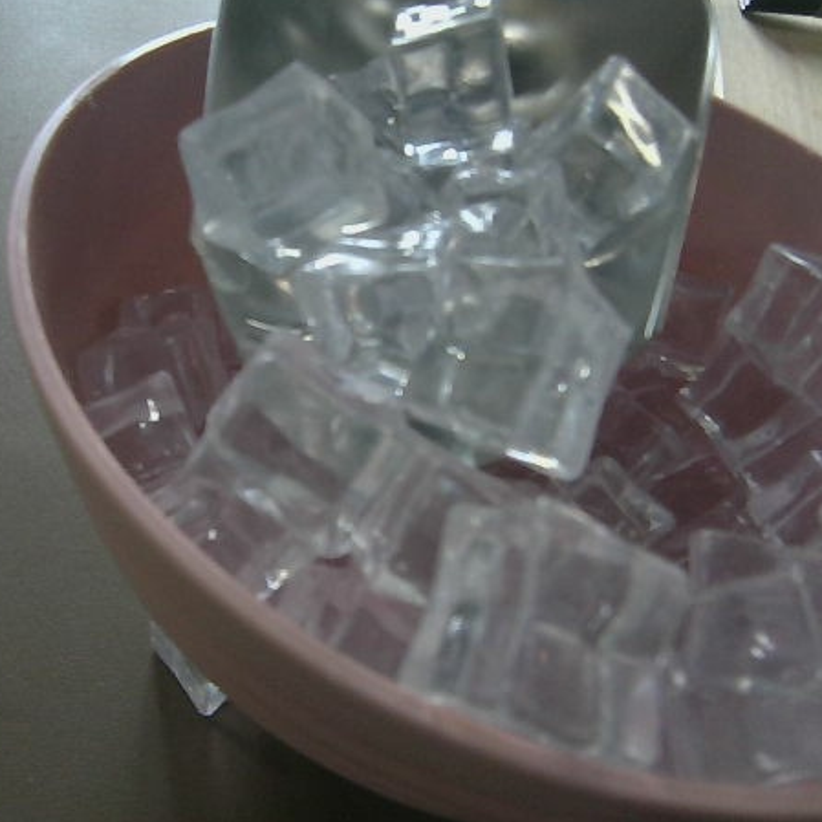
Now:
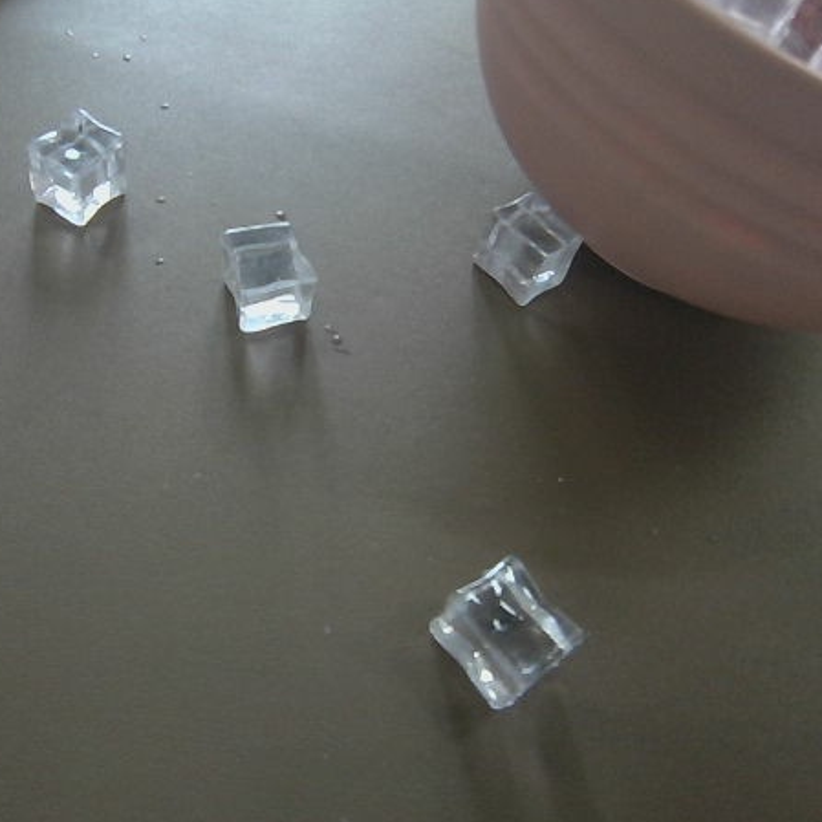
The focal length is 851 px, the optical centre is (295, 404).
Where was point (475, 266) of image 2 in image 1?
[154, 654]
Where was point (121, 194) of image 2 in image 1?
out of view
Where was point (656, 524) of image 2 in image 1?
out of view
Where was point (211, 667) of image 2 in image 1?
out of view
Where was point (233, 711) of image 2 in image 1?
out of view
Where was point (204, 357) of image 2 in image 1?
out of view
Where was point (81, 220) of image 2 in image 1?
out of view
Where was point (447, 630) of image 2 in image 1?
out of view
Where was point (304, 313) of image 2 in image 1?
out of view
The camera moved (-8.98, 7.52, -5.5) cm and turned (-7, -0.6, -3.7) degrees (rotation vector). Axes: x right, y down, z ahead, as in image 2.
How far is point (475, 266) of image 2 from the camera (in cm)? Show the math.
In image 1: (154, 654)
Lens distortion: small
With the camera's turn undone = (154, 654) rotated by (7, 0.6, 3.7) degrees = (155, 535)
Parallax in x = 155 − 475 = -320 px
Pixels from centre = 155 − 295 = -140 px
Depth = (focal length × move right − pixels from centre × move ahead) / parallax = (851 × (-8.98) − (-140) × (-5.5)) / (-320) = (-7641.98 − 770) / (-320) = -8411.98 / (-320) = 26.3 cm
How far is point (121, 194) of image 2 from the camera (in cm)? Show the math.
In image 1: out of view, so can't triangulate
Depth by eye ≈ 26.7 cm
